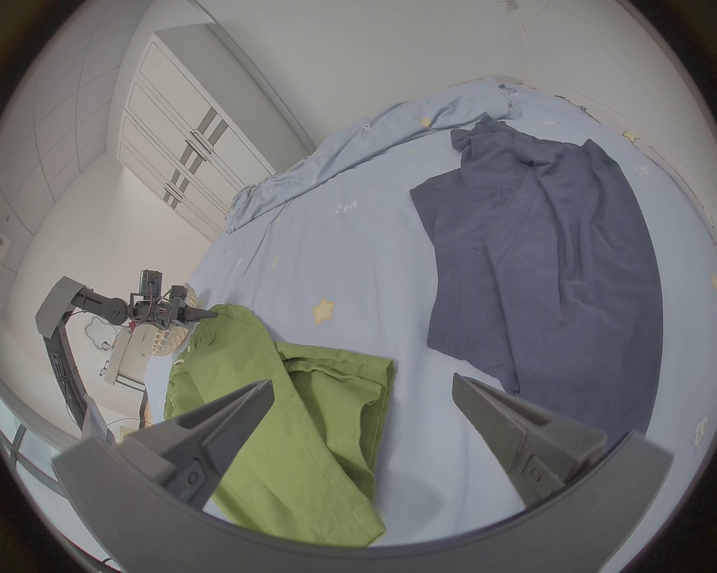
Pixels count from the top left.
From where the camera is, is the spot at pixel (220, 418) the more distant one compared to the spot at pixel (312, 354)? No.
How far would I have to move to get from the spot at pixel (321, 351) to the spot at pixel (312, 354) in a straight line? approx 1.2 cm
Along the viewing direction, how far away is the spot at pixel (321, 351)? Somewhere near 20.2 cm.
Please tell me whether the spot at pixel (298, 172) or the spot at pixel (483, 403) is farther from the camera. The more distant is the spot at pixel (298, 172).
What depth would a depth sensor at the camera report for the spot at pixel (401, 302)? Close to 21.0 cm.
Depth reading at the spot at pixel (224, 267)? 63.0 cm, roughly.
